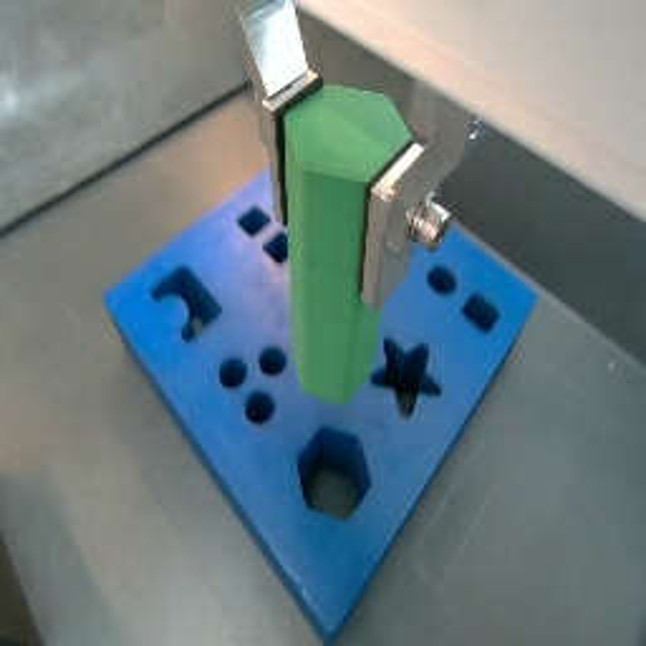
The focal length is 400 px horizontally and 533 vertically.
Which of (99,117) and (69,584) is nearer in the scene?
(69,584)

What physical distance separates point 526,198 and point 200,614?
0.345 m

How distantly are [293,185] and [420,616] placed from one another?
0.689 feet

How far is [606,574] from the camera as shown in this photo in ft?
0.811

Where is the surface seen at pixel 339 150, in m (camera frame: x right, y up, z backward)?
(0.007, 0.038, -0.116)

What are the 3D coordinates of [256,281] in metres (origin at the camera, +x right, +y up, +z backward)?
(-0.044, 0.023, -0.289)

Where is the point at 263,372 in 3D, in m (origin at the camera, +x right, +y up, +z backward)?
(-0.035, -0.025, -0.268)

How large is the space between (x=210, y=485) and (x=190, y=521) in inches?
0.82

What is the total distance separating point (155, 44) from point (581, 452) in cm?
51.3

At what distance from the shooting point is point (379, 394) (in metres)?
0.247

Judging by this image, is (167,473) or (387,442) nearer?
(387,442)

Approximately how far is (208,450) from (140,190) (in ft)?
0.888

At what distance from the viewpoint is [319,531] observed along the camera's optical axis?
209mm

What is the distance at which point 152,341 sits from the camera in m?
0.262

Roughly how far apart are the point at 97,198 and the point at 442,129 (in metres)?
0.402

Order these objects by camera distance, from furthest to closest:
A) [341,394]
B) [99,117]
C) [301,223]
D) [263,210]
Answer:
[99,117] → [263,210] → [341,394] → [301,223]

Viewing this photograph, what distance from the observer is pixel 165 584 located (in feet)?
0.787

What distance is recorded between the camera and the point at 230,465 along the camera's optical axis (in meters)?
0.225

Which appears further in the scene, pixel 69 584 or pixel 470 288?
pixel 470 288

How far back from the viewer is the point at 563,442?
0.944ft

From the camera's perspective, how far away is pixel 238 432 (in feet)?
0.768

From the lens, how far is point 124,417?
290 mm

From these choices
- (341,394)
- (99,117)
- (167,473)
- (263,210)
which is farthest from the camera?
(99,117)
